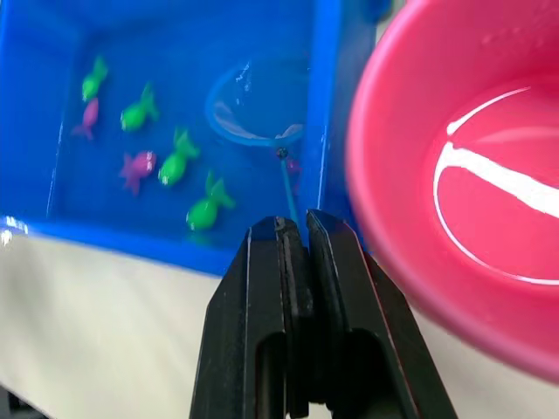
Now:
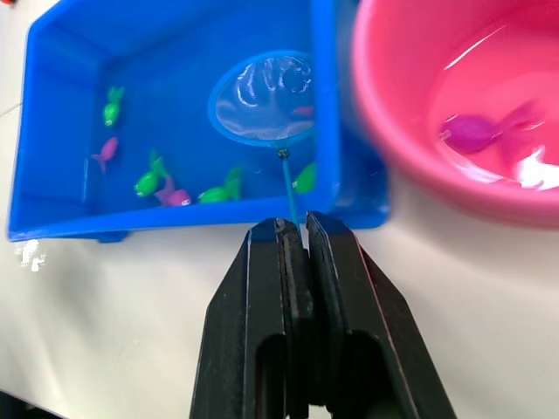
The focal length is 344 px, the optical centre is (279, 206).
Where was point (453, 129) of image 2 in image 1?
moved
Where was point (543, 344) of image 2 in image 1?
out of view
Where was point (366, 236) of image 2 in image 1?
hidden
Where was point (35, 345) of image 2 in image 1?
out of view
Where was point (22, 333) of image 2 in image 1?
out of view
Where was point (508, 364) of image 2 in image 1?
out of view
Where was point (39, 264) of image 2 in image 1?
out of view
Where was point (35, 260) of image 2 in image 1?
out of view
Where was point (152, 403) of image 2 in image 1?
out of view
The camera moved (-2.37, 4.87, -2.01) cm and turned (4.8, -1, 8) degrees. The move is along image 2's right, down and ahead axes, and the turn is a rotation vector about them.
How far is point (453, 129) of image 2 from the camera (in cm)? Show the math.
In image 1: it moved, so can't triangulate
Depth ≈ 16.2 cm
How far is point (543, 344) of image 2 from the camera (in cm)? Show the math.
In image 1: out of view, so can't triangulate
Depth ≈ 14.5 cm
